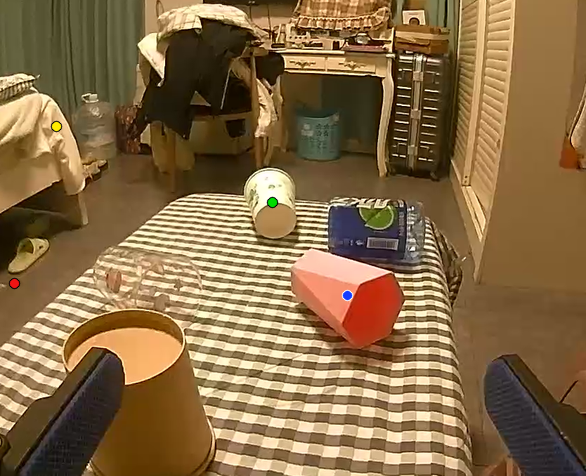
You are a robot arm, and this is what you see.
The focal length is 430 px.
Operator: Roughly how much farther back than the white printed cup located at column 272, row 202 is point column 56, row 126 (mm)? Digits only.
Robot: 984
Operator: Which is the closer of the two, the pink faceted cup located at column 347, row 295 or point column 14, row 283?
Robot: pink faceted cup located at column 347, row 295
